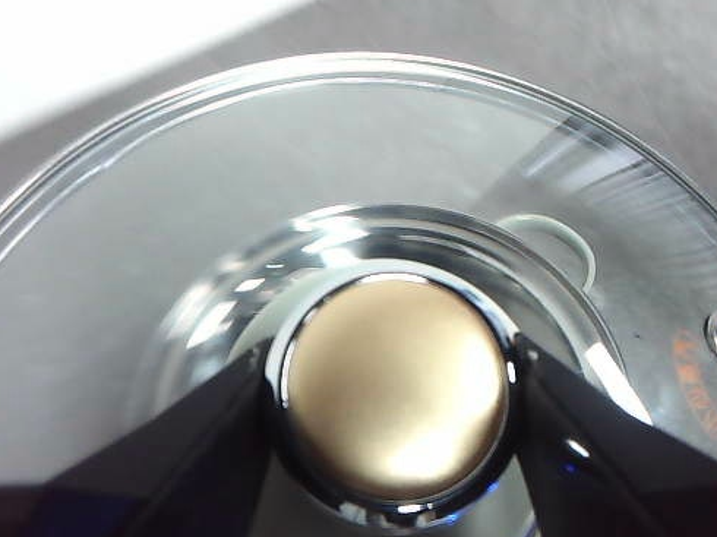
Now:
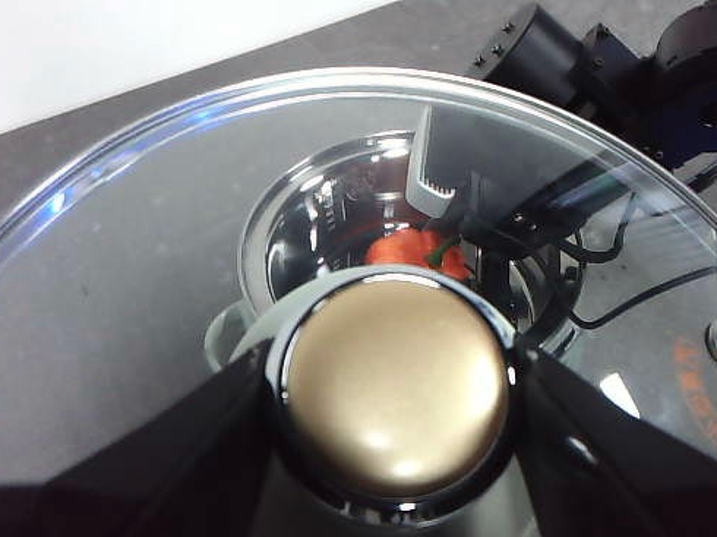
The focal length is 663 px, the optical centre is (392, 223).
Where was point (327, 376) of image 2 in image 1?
moved
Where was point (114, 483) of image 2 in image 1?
on the gripper
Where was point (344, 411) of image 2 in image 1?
moved
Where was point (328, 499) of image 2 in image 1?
on the gripper
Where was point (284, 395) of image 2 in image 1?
moved
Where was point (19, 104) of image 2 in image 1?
out of view
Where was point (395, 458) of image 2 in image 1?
moved
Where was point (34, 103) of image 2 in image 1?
out of view
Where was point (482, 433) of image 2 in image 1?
moved
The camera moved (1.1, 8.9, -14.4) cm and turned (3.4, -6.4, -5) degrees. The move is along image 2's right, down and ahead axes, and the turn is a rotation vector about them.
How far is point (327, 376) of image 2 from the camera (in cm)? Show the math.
In image 1: it moved, so can't triangulate
Estimated depth ≈ 10.7 cm
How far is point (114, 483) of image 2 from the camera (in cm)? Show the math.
In image 1: it moves with the camera, so can't triangulate
Estimated depth ≈ 7.9 cm
